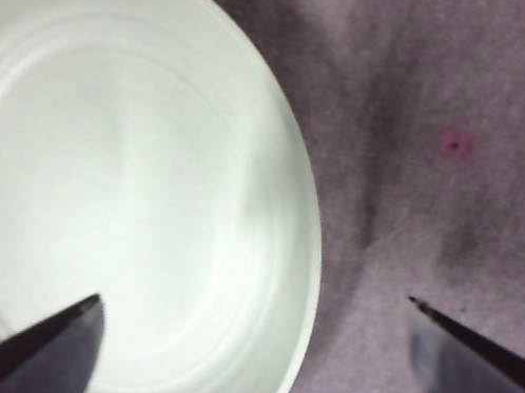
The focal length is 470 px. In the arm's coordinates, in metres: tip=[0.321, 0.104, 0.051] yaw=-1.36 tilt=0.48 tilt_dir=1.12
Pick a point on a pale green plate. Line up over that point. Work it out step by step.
Pale green plate: pixel (116, 175)
Spot straight below the gripper: (291, 286)
Offset right in the picture ≈ -0.079 m
Offset up in the picture ≈ 0.035 m
Picture right, in the arm's axes = (cos(yaw), sin(yaw)) = (cos(-1.36), sin(-1.36)) = (0.209, -0.978)
Picture up, in the arm's axes = (-sin(yaw), cos(yaw)) = (0.978, 0.209)
Move = offset right * picture right + offset up * picture up = -0.079 * (0.209, -0.978) + 0.035 * (0.978, 0.209) = (0.018, 0.085) m
New position = tip + move = (0.321, 0.104) + (0.018, 0.085) = (0.339, 0.189) m
Length of the move = sqrt(0.018^2 + 0.085^2) = 0.087 m
Lined up before moving (within 0.02 m)? 0.087 >= 0.02, so no
